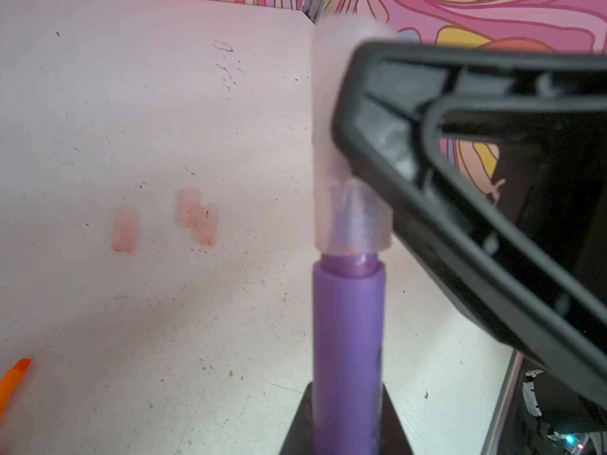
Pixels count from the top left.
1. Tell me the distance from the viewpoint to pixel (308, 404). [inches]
3.2 inches
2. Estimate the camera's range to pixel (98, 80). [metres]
0.351 metres
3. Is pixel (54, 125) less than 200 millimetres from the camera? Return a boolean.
false
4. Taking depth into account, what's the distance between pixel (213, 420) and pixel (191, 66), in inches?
15.7 inches
